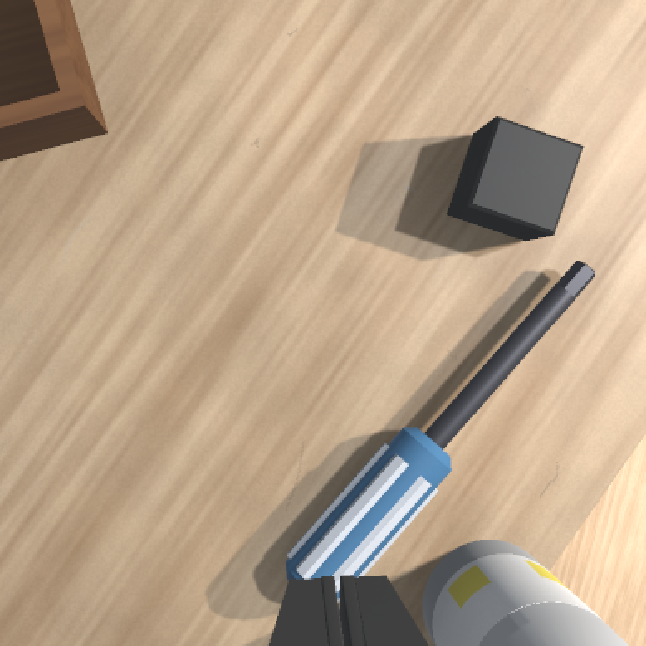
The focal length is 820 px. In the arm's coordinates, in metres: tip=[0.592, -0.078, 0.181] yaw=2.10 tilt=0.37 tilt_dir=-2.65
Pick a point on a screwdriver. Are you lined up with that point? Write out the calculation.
Screwdriver: at (415, 460)
Where the gripper would land: (288, 431)
Offset right in the picture: about 0.035 m
Offset up in the picture: about -0.007 m
Picture right, in the arm's axes = (cos(yaw), sin(yaw)) = (cos(2.10), sin(2.10)) = (-0.505, 0.863)
Picture up, in the arm's axes = (-sin(yaw), cos(yaw)) = (-0.863, -0.505)
Move = offset right * picture right + offset up * picture up = 0.035 * (-0.505, 0.863) + (-0.007) * (-0.863, -0.505) = (-0.012, 0.034) m
Target = tip + move = (0.592, -0.078) + (-0.012, 0.034) = (0.580, -0.044) m
Length of the move = sqrt((-0.012)^2 + 0.034^2) = 0.036 m
Lined up (within 0.02 m)? 0.036 >= 0.02, so no
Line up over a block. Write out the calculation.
Block: at (515, 180)
Where the gripper would land: (288, 431)
Offset right in the picture: about 0.063 m
Offset up in the picture: about 0.073 m
Picture right, in the arm's axes = (cos(yaw), sin(yaw)) = (cos(2.10), sin(2.10)) = (-0.505, 0.863)
Picture up, in the arm's axes = (-sin(yaw), cos(yaw)) = (-0.863, -0.505)
Move = offset right * picture right + offset up * picture up = 0.063 * (-0.505, 0.863) + 0.073 * (-0.863, -0.505) = (-0.095, 0.018) m
Target = tip + move = (0.592, -0.078) + (-0.095, 0.018) = (0.497, -0.060) m
Length of the move = sqrt((-0.095)^2 + 0.018^2) = 0.097 m
Lined up to begin with (within 0.02 m)? 0.097 >= 0.02, so no
